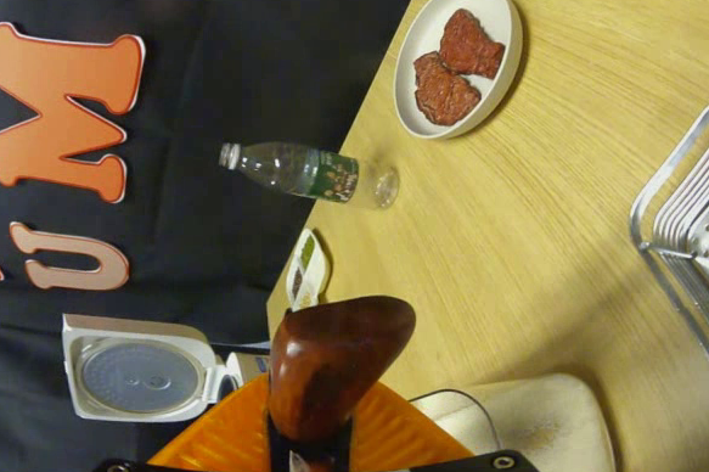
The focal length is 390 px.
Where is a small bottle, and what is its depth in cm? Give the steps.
Position in the image: (297, 169)
Endpoints: (220, 154), (396, 189)
Apparent size = √((396 − 220)² + (189 − 154)²) = 179 px
Actual size ≈ 22.0 cm
Distance = focal length × actual size ÷ apparent size = 390 × 22.0 ÷ 179 = 47.9 cm
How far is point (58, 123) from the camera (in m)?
0.584
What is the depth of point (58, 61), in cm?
51.5
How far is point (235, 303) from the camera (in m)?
0.957
